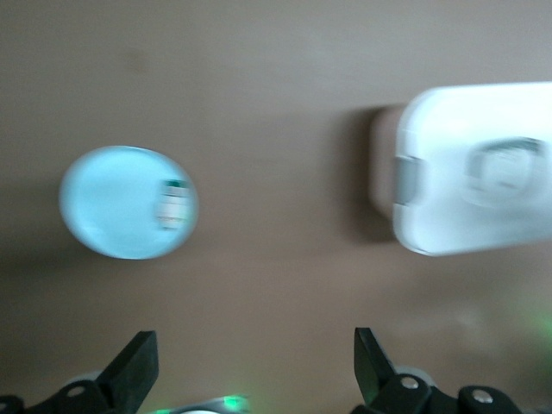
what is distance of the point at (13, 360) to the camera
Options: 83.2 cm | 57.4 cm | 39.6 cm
57.4 cm
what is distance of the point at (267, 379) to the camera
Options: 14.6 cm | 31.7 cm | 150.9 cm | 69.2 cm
69.2 cm
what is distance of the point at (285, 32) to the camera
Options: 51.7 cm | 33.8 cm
51.7 cm
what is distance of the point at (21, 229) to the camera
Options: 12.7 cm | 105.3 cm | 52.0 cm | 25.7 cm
52.0 cm
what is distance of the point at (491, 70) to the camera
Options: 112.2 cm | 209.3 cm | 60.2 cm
60.2 cm
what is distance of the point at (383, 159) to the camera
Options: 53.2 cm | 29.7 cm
53.2 cm
